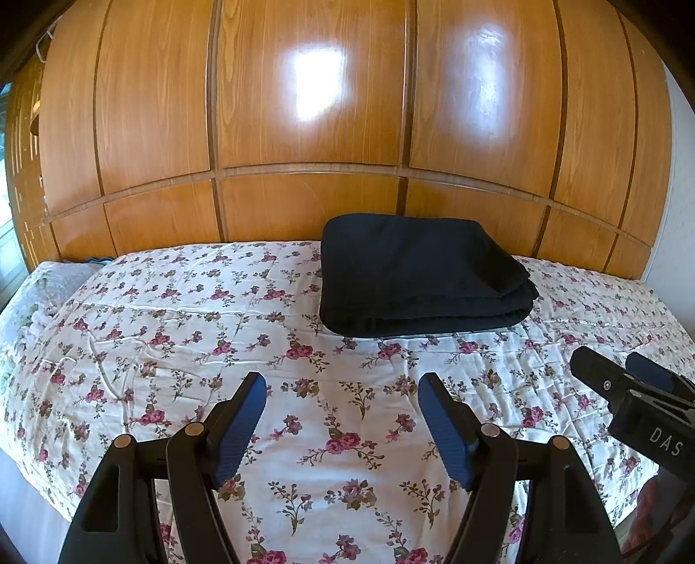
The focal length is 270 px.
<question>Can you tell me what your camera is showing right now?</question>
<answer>A neatly folded black cloth lies on a flower-patterned bed cover in front of glossy wooden panels, with dark gripper fingers in the foreground.</answer>
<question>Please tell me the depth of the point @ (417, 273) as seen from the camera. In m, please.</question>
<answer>0.326</answer>
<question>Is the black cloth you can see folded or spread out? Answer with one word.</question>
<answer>Folded</answer>
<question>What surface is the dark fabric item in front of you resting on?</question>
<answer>It is resting on a bed covered with a white sheet with a floral pattern.</answer>
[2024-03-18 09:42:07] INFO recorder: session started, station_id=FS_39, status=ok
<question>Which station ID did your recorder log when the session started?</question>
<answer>The logged station ID was FS_39.</answer>
